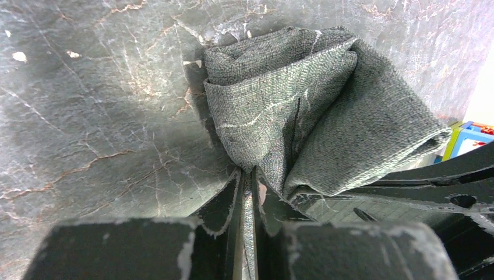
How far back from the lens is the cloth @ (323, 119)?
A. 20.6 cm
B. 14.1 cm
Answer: B. 14.1 cm
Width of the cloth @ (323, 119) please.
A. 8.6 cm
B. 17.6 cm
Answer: A. 8.6 cm
